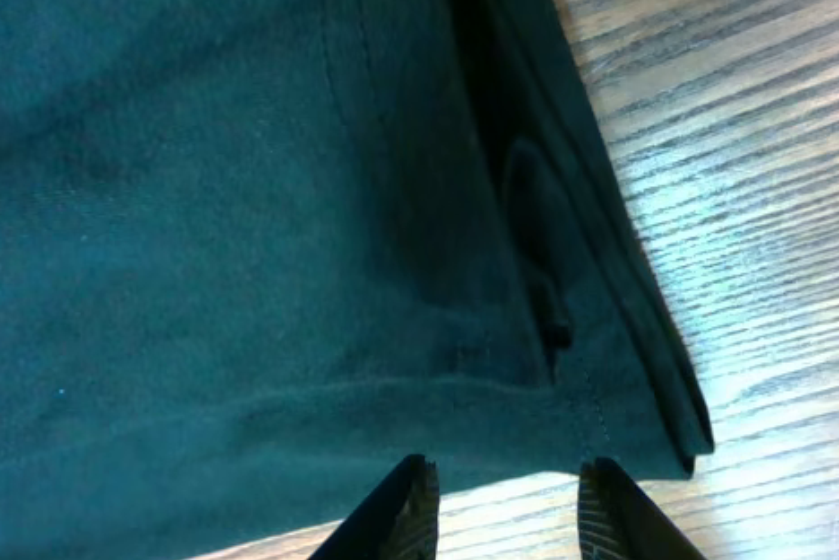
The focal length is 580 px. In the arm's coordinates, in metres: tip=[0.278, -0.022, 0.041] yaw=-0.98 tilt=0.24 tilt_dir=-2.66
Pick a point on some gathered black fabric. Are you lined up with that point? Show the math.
Gathered black fabric: pixel (293, 275)
Spot straight below the gripper: (511, 308)
Error right in the image: about -0.048 m
Error up in the image: about 0.008 m
Image right, in the arm's axes = (cos(yaw), sin(yaw)) = (cos(-0.98), sin(-0.98)) = (0.557, -0.830)
Image up, in the arm's axes = (-sin(yaw), cos(yaw)) = (0.830, 0.557)
Move = error right * image right + error up * image up = -0.048 * (0.557, -0.830) + 0.008 * (0.830, 0.557) = (-0.020, 0.044) m
New position = tip + move = (0.278, -0.022) + (-0.020, 0.044) = (0.258, 0.022) m
Length of the move = sqrt((-0.020)^2 + 0.044^2) = 0.048 m
Lined up (within 0.02 m)? 0.048 >= 0.02, so no
